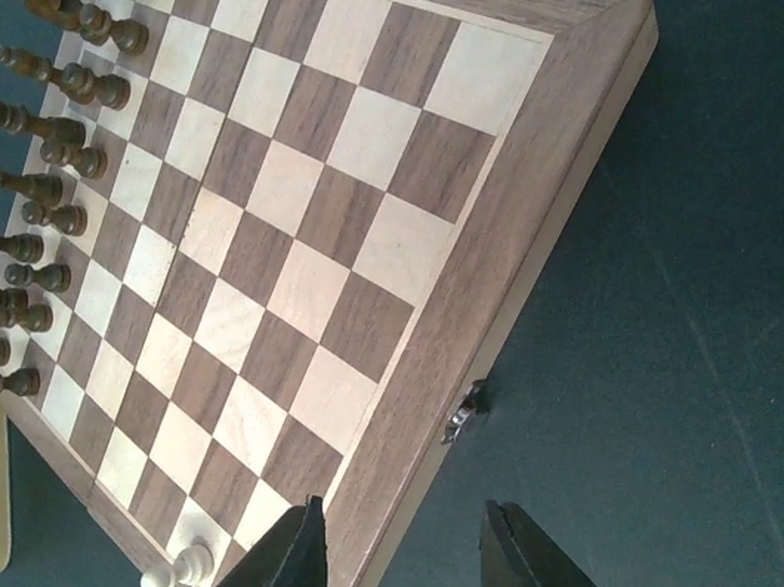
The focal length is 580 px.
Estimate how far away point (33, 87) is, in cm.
36.6
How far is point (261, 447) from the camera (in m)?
0.23
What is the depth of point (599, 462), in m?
0.19
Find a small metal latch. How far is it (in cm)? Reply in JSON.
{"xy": [472, 405], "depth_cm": 20.4}
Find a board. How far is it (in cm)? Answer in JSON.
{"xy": [330, 204], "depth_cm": 21.6}
